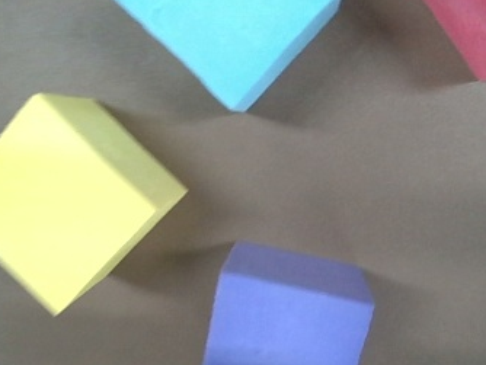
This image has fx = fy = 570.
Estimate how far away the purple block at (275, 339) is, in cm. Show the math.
True size ≈ 5.9 cm
Edge pixels: (210, 323), (358, 360)
Apparent size = √((358 − 210)² + (360 − 323)²) = 153 px
Depth = focal length × true size ÷ apparent size = 570 × 5.9 ÷ 153 = 22.0 cm
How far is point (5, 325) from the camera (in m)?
0.294
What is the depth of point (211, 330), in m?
0.219
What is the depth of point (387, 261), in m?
0.266
